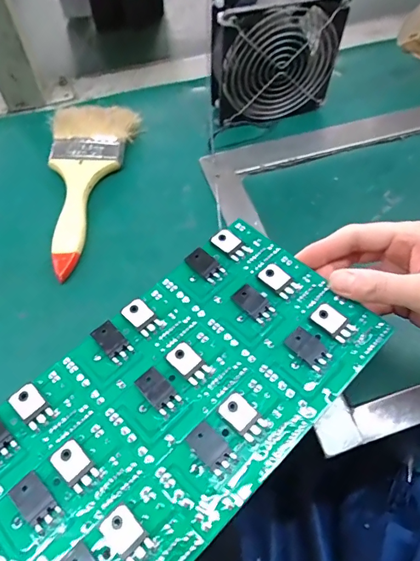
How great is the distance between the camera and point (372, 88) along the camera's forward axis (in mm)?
571

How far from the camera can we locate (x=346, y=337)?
25.9cm

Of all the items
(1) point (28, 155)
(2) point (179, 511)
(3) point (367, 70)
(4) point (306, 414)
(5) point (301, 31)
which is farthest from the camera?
(3) point (367, 70)

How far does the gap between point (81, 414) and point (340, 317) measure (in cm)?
16.3

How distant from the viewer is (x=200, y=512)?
0.213 metres

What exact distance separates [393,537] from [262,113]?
40.6 centimetres

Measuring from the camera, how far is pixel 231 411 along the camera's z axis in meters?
0.235

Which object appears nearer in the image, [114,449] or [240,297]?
[114,449]

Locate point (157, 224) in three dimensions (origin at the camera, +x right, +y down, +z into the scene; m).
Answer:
(-0.049, -0.053, 0.402)

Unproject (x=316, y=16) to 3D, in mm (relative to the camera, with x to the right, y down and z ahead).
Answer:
(94, -233, 379)

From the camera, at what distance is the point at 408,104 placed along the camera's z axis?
23.39 inches

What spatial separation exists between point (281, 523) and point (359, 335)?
0.285 metres

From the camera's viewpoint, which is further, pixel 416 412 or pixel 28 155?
pixel 28 155

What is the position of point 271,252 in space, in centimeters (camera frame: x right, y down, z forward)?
(4.3, -1.9, 29.9)

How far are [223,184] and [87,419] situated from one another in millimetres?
260

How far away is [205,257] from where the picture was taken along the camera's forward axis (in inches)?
11.56

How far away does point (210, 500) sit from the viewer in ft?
0.707

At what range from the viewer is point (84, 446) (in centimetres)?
23.2

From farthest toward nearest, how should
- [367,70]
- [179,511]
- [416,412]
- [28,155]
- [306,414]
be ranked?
1. [367,70]
2. [28,155]
3. [416,412]
4. [306,414]
5. [179,511]

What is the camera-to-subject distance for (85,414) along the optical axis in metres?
0.244

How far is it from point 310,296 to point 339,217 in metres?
0.167

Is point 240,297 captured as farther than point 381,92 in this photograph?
No

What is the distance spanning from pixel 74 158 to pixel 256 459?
329mm
